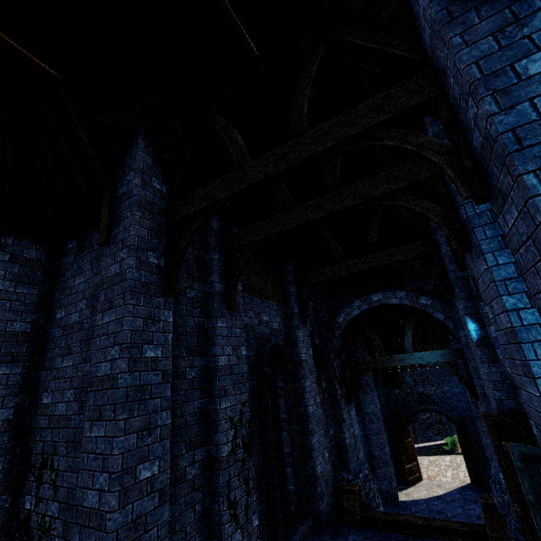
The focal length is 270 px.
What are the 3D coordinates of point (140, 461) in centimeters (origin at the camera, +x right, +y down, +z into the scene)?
(-166, 245, 347)

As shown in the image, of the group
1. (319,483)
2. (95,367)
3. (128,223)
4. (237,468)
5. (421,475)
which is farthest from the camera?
(421,475)

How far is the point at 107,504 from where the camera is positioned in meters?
3.12

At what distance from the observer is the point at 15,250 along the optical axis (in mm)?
5590

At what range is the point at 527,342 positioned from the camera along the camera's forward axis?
3.06m

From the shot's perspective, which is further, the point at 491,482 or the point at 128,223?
the point at 491,482

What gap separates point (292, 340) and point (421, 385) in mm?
13094

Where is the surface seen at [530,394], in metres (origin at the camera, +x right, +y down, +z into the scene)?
(3.04, 1.45, 3.17)

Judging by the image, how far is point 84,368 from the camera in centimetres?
453

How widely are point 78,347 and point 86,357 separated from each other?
39cm

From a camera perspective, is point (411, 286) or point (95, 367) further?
point (411, 286)

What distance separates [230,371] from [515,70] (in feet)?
18.2

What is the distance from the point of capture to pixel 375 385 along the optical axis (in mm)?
15883

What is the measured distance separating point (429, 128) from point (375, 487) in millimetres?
12075

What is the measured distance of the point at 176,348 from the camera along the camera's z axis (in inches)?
187

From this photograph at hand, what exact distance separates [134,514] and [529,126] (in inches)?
214

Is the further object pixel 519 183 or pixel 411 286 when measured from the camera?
pixel 411 286

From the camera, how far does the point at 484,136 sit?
7.45 feet

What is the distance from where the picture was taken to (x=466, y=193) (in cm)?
262

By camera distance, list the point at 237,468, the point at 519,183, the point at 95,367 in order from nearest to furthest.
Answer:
the point at 519,183
the point at 95,367
the point at 237,468

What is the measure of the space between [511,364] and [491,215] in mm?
1992

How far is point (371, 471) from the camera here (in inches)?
578

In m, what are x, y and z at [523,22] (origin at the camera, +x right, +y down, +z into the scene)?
(2.00, -1.96, 2.13)
